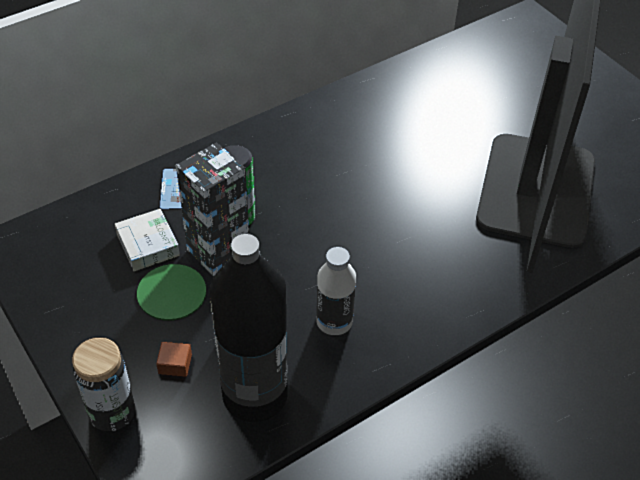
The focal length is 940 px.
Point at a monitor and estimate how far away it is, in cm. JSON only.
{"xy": [555, 131], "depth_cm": 130.0}
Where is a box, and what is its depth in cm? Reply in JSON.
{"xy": [147, 240], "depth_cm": 140.4}
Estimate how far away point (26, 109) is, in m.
1.605
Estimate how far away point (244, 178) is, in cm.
130.0
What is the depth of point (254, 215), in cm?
146.0
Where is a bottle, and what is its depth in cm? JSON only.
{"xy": [336, 293], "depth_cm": 125.8}
